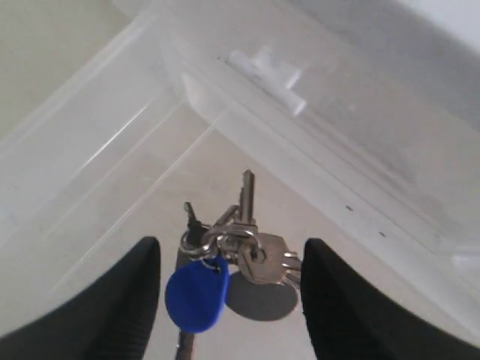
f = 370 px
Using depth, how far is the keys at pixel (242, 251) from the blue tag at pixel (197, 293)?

2.9 centimetres

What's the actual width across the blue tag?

2.9 centimetres

